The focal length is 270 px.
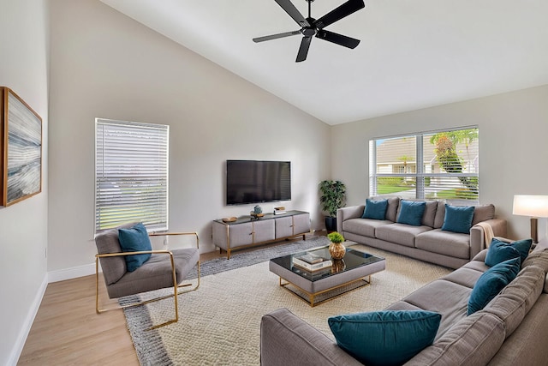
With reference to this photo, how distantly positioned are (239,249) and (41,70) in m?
3.54

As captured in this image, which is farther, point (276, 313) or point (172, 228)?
point (172, 228)

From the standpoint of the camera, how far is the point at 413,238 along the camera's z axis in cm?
395

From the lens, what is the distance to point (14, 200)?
6.21 feet

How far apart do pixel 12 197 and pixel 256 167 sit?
3.60 m

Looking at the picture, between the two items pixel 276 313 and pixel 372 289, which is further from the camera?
pixel 372 289

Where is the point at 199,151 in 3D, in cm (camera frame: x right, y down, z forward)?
(-126, -53, 449)

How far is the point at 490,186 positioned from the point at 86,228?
587 centimetres

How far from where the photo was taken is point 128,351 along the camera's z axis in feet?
6.92

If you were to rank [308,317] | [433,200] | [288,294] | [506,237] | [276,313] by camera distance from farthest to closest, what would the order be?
[433,200]
[506,237]
[288,294]
[308,317]
[276,313]

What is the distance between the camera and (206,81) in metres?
4.58

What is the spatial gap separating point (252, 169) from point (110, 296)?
310cm

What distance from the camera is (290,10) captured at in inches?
88.3

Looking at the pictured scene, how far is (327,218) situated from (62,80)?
5.08 meters

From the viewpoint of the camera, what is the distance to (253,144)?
16.9 feet

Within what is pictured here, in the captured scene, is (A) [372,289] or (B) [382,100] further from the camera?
(B) [382,100]

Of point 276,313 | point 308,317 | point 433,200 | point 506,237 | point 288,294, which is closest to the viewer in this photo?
point 276,313

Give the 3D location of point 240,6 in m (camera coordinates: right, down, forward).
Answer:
(-0.41, -2.12, 3.22)

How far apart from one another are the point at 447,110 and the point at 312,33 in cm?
321

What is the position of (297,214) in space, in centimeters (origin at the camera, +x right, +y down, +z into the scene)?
(46, 61, 518)

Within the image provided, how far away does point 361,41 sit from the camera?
134 inches

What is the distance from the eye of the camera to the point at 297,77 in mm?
4582

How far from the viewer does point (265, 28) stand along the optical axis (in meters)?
3.53
